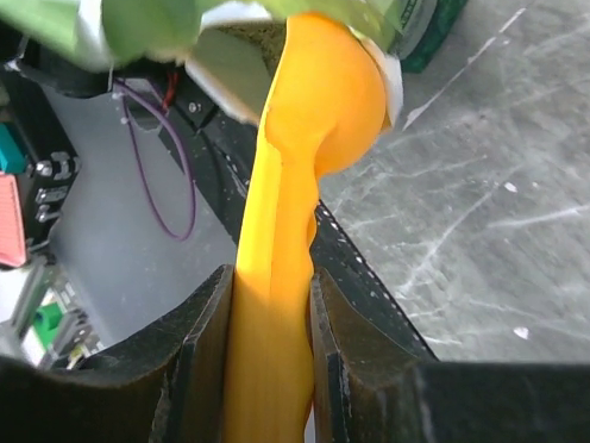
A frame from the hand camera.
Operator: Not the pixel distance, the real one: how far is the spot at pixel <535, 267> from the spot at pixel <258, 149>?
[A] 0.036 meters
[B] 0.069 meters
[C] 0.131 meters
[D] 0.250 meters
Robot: D
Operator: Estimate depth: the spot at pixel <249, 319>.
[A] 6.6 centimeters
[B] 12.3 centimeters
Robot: B
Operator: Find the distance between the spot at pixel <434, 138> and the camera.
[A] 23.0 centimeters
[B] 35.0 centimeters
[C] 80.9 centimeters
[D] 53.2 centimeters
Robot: B
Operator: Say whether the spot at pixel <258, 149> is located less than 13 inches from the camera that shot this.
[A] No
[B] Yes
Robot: B
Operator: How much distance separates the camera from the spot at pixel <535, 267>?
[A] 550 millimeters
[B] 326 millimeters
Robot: B
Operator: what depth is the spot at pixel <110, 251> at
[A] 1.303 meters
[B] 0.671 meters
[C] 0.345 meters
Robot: B
